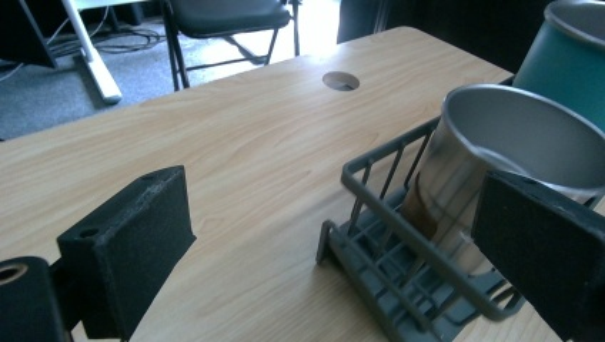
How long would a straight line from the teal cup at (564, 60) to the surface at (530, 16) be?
About 120.5 centimetres
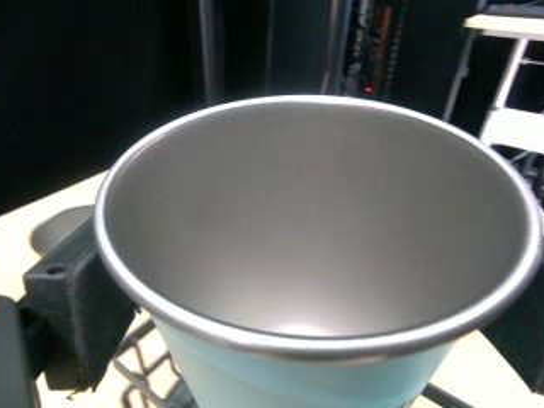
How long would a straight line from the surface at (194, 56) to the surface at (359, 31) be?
About 99.5 centimetres
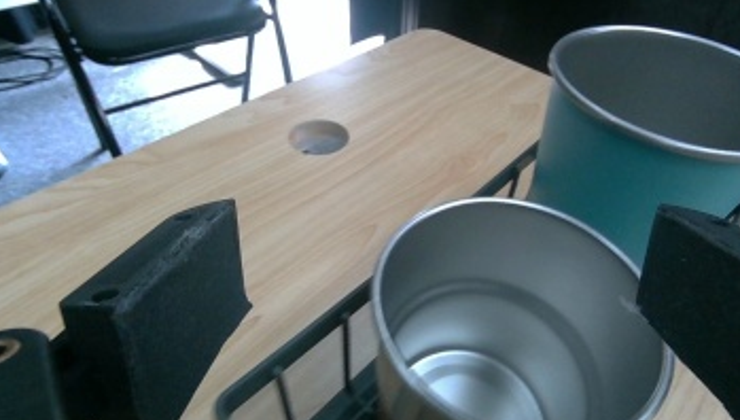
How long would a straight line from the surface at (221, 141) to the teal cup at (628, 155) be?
About 32.0 centimetres
